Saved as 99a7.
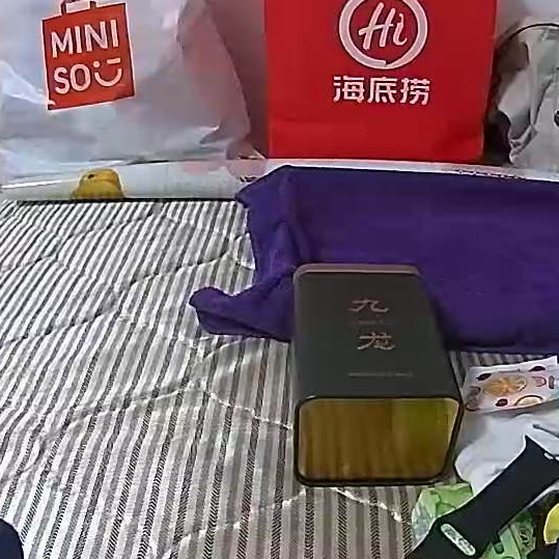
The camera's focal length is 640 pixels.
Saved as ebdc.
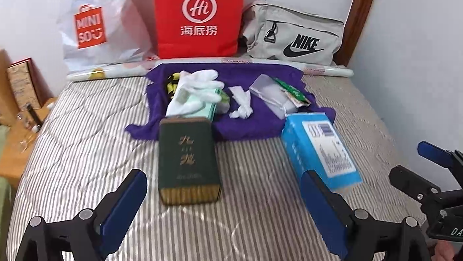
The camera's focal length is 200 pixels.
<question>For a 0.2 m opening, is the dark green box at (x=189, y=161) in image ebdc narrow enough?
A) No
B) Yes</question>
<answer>B</answer>
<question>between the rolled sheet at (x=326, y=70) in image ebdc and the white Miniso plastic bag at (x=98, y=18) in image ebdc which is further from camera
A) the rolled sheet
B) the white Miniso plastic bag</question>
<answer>A</answer>
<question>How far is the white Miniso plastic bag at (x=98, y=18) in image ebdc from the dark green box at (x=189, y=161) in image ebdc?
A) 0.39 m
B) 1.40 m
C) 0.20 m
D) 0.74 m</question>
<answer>A</answer>
